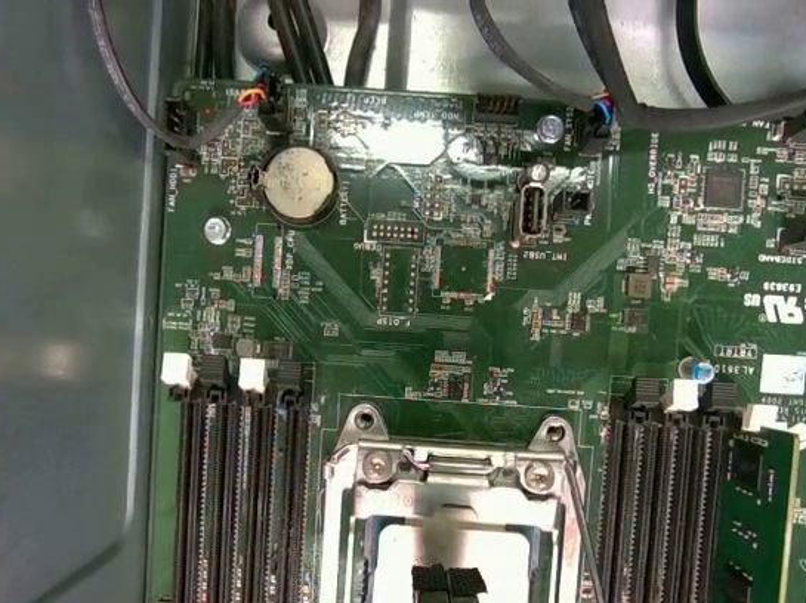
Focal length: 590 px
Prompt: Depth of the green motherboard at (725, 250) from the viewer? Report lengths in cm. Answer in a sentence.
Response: The green motherboard at (725, 250) is at a depth of 17.0 cm.

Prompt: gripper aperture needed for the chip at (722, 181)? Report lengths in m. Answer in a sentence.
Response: From the image, the width of the chip at (722, 181) is estimated at 0.011 m.

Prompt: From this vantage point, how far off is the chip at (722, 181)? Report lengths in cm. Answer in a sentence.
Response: In camera coordinates, the chip at (722, 181) has a depth of 16.9 cm.

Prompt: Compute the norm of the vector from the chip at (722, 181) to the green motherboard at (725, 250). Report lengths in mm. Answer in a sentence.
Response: From the chip at (722, 181) to the green motherboard at (725, 250) it is 20 mm.

